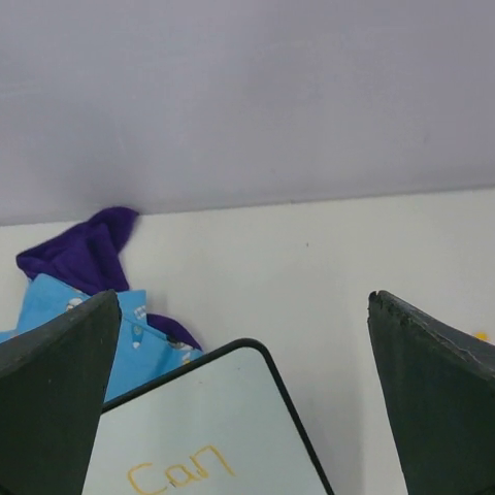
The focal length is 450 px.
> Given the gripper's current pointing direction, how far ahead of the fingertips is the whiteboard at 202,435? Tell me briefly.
About 2.0 centimeters, forward only.
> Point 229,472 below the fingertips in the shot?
Yes.
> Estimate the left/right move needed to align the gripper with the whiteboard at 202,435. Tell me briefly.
Maybe 3.2 centimeters to the left.
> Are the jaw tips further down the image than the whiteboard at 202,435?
No.
